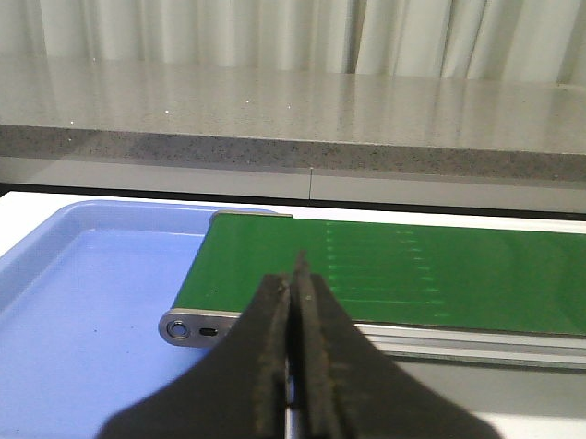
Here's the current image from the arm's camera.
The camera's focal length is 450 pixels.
Say the depth of pixel <291, 217>.
Options: 21.4 cm | 191.0 cm | 44.4 cm | 92.1 cm
44.4 cm

Who's farther from the camera here, pixel <76, 34> or pixel <110, 231>?
Options: pixel <110, 231> | pixel <76, 34>
pixel <76, 34>

please estimate depth for pixel <181, 16>
Options: 109.8 cm | 214.6 cm
109.8 cm

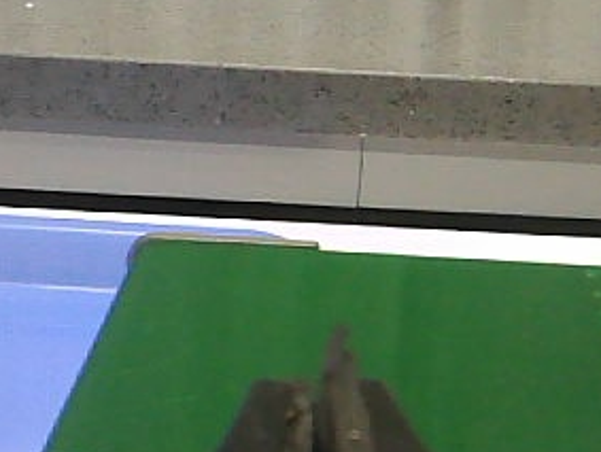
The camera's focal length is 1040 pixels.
Say the depth of pixel <153, 228>.
Options: 116.5 cm | 56.3 cm
56.3 cm

Who's farther from the camera here, pixel <226, 183> or pixel <24, 346>?
Options: pixel <24, 346> | pixel <226, 183>
pixel <226, 183>

please estimate depth for pixel <489, 298>
Options: 41.2 cm | 73.8 cm
41.2 cm

